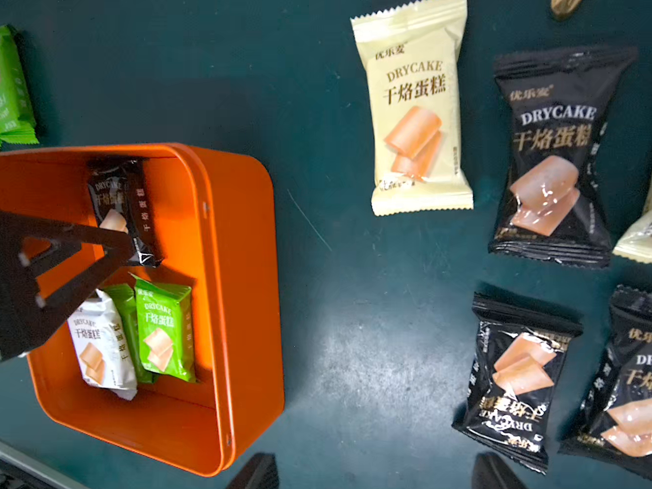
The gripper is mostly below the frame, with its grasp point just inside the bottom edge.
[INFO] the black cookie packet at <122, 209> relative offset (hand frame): 183 millimeters left, then 28 millimeters up, then 180 millimeters forward
